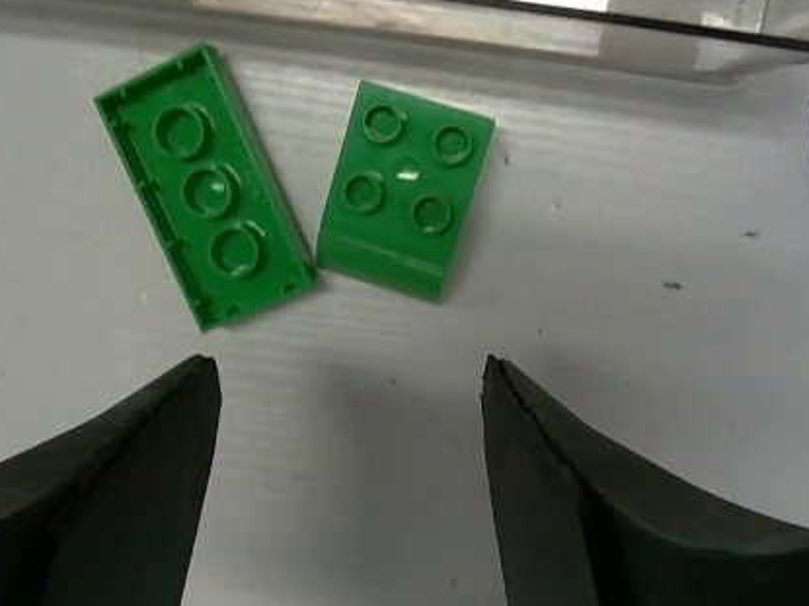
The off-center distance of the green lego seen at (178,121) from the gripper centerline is four centimetres to the left.
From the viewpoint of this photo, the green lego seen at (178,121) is nineteen centimetres away.
